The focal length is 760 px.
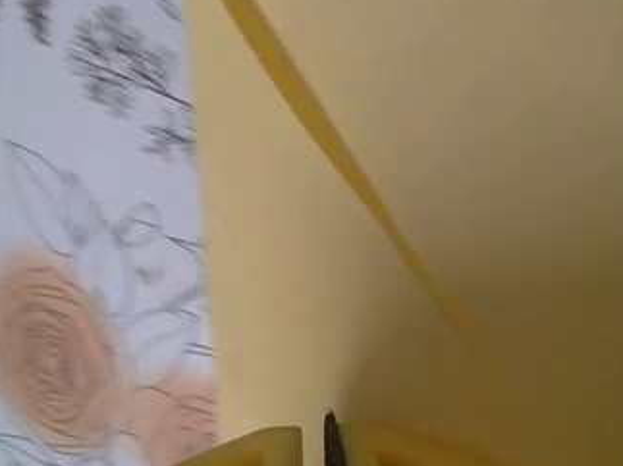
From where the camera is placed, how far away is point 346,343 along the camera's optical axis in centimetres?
11.2

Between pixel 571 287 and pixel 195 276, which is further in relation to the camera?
pixel 195 276

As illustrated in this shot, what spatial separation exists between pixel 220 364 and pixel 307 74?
0.169 ft

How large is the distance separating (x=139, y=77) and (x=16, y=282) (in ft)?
0.181

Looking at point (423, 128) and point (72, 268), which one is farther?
point (72, 268)

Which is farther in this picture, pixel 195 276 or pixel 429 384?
pixel 195 276

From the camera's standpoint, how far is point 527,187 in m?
0.094

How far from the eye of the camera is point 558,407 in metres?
0.097

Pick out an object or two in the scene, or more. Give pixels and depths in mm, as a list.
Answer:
- paper (556,58): 89 mm

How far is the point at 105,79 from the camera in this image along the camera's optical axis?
129 mm

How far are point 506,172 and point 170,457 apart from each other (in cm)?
8.3

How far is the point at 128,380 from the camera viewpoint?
141 mm

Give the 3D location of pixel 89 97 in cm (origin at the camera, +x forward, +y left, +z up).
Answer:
(13.2, 3.9, 2.4)

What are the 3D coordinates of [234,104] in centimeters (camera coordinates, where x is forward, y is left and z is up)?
(11.6, 1.2, 2.0)

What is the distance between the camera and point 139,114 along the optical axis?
0.126 metres

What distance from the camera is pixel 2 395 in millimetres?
163

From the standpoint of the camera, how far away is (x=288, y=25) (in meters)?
0.108
